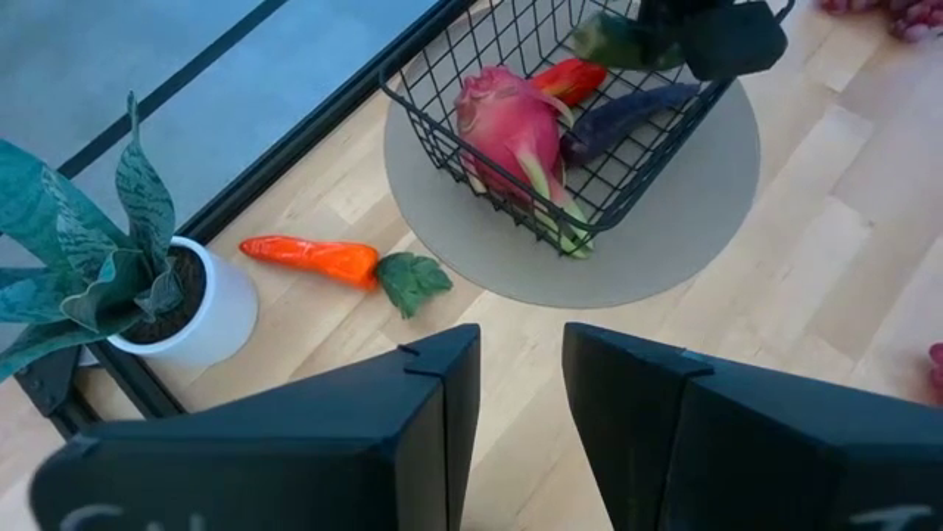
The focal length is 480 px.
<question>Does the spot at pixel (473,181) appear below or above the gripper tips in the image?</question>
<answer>Above</answer>
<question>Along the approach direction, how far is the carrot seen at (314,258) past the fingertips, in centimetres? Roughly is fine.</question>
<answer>Approx. 31 centimetres</answer>
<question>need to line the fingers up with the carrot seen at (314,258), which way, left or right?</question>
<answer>Left</answer>
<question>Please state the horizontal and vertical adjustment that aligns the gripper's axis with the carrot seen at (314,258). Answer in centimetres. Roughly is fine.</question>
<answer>Left: 15 centimetres and down: 8 centimetres</answer>
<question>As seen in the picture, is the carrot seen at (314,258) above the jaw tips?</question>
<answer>Yes</answer>
